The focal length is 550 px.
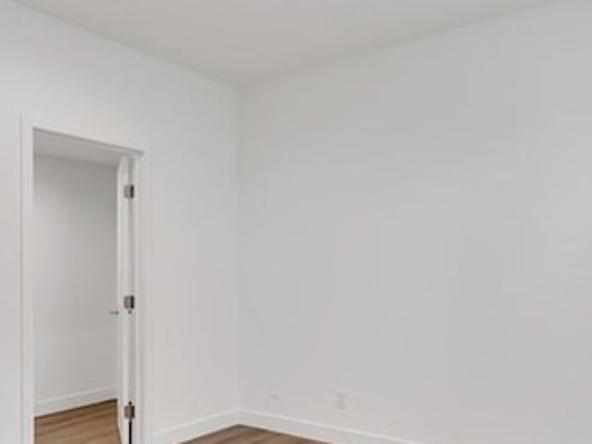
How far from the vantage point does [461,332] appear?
3.37 meters

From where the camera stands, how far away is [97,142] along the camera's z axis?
3.72 m

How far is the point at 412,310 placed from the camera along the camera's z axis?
3.61m

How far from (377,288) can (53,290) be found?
330 centimetres

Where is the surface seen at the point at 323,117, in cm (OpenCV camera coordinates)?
(22, -77, 420)

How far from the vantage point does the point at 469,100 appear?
136 inches

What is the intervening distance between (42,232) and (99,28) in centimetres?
246

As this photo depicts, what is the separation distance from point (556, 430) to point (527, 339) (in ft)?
1.75

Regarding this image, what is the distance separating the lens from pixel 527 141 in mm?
3192

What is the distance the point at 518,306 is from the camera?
3151 millimetres

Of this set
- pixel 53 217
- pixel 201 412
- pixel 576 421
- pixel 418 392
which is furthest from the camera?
pixel 53 217

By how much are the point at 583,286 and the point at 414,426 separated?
143cm

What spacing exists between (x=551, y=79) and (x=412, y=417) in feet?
7.49

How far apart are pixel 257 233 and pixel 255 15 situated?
1.72m

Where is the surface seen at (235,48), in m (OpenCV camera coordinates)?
(-0.39, -1.18, 3.93)

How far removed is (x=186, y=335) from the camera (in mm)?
4161

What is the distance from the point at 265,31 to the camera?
12.0 feet

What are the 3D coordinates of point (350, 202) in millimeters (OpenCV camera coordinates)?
(406, -131, 3995)

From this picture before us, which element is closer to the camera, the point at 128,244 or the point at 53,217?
the point at 128,244

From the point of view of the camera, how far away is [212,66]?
4.28m

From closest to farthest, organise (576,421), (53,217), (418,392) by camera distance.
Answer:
1. (576,421)
2. (418,392)
3. (53,217)

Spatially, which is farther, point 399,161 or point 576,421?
point 399,161

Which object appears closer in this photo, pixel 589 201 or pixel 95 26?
pixel 589 201
